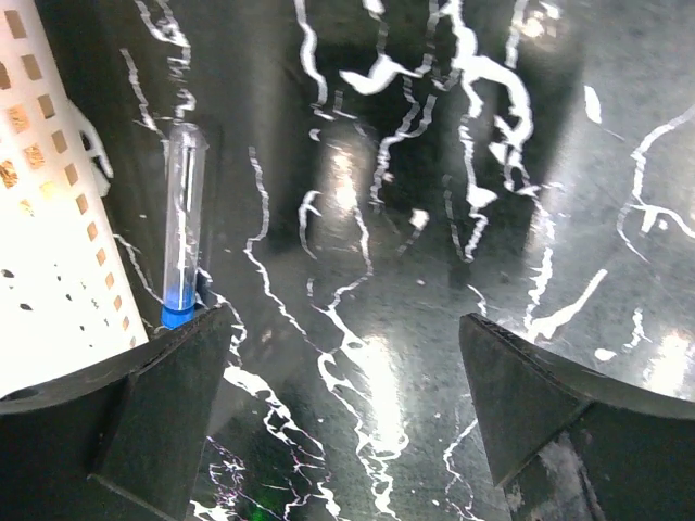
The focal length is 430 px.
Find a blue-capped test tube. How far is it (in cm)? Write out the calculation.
Location: (182, 223)
Opposite edges: (166, 224), (200, 226)
Span in pixels = √((200 − 166)² + (226 − 224)²) = 34 px
Physical span ≈ 1.4 cm
Distance = focal length × physical span ÷ span in pixels = 430 × 1.4 ÷ 34 = 17.7 cm
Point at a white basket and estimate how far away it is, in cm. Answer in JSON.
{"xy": [43, 217], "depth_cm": 13.7}
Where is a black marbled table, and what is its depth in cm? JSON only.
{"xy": [434, 163], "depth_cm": 13.4}
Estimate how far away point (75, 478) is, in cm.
6.6
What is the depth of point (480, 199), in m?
0.137
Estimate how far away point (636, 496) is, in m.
0.063
